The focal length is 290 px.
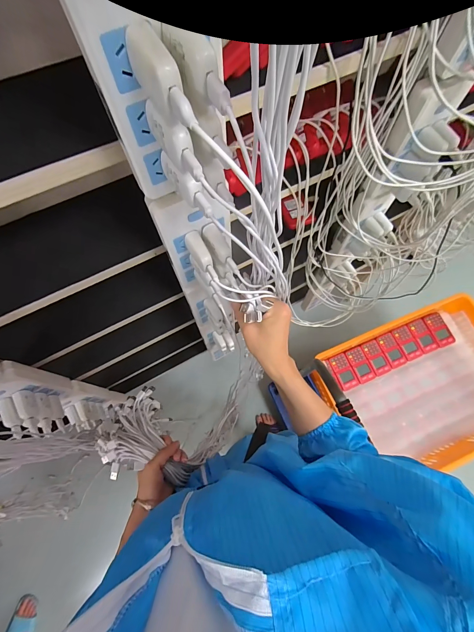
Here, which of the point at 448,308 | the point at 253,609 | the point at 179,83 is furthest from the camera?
the point at 448,308

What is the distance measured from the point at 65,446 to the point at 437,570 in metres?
0.54

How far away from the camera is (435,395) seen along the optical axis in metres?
1.04

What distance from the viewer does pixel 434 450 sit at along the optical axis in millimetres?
977

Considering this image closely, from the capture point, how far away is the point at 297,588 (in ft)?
0.52

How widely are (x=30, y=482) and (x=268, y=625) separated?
1133mm

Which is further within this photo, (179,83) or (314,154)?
(314,154)

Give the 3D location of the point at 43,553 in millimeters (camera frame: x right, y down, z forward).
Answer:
(-799, 981, 1189)

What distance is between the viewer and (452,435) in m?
0.98

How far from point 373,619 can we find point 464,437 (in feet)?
3.62

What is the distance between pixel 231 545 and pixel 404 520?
0.13 metres

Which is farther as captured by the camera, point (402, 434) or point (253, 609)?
point (402, 434)

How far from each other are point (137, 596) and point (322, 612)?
12.6 centimetres

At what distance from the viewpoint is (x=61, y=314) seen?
1.836 ft

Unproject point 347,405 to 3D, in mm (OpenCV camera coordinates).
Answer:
(252, 204, 659)

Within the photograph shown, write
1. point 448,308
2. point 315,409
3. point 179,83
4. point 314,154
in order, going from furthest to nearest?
1. point 448,308
2. point 314,154
3. point 315,409
4. point 179,83

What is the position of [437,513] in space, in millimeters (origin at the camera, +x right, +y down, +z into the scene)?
(140, 137, 201)

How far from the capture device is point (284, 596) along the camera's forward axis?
156 millimetres

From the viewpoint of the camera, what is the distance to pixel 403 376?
1071 mm

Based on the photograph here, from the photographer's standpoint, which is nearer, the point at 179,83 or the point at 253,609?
the point at 253,609

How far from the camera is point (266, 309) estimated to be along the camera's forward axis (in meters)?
0.41

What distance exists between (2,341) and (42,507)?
2.608 ft

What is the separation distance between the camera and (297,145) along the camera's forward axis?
1.459 feet
